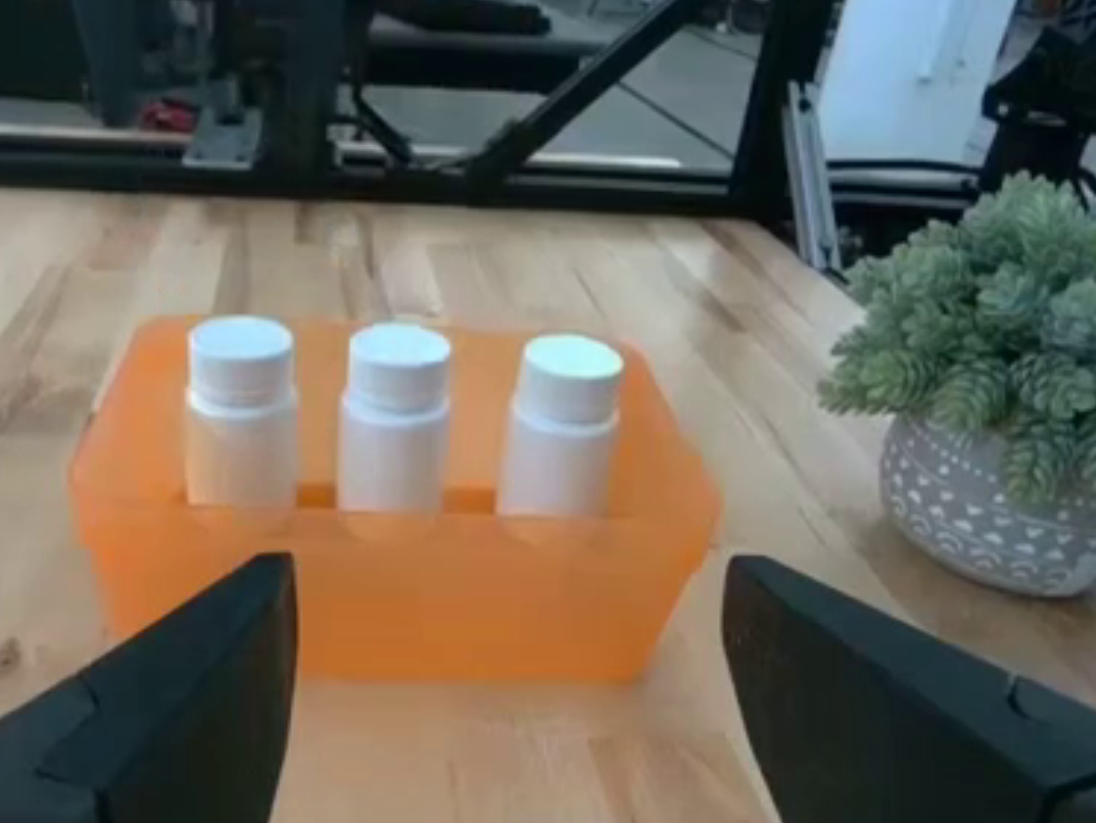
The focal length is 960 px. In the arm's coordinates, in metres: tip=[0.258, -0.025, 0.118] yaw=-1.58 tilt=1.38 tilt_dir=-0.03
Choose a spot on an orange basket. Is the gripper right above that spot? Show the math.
Orange basket: at (359, 592)
Going straight down, the gripper lands: below the picture
Error right in the picture ≈ -0.020 m
Error up in the picture ≈ 0.128 m
Picture right, in the arm's axes = (cos(yaw), sin(yaw)) = (cos(-1.58), sin(-1.58)) = (-0.009, -1.000)
Picture up, in the arm's axes = (-sin(yaw), cos(yaw)) = (1.000, -0.009)
Move = error right × picture right + error up × picture up = -0.020 × (-0.009, -1.000) + 0.128 × (1.000, -0.009) = (0.128, 0.019) m
Target = tip + move = (0.258, -0.025) + (0.128, 0.019) = (0.386, -0.006) m
Distance to move = √(0.128² + 0.019²) = 0.129 m
Lined up (within 0.02 m)? 0.129 ≥ 0.02, so no
